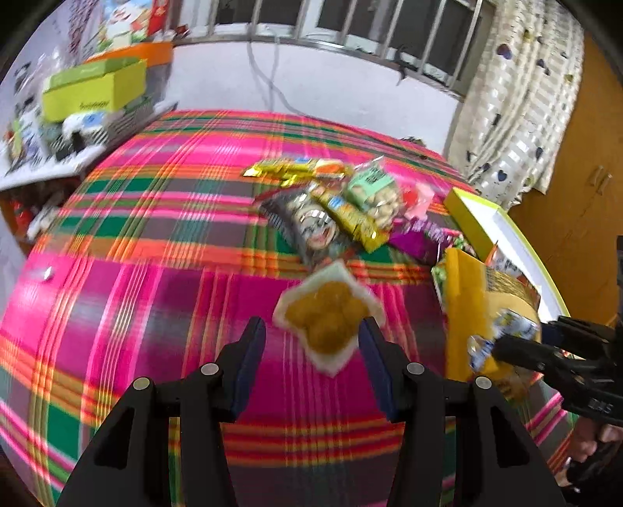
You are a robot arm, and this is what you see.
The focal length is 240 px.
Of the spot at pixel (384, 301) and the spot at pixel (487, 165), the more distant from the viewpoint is the spot at pixel (487, 165).
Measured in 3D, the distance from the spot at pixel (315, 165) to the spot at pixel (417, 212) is 14.2 cm.
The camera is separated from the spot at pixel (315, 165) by 26.1 cm.
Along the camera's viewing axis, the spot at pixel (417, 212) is 28.4 cm out.
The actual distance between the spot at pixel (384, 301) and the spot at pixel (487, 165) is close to 88.1 cm.
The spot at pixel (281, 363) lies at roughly 14.2 cm from the camera.
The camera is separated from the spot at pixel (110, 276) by 14.7 cm.
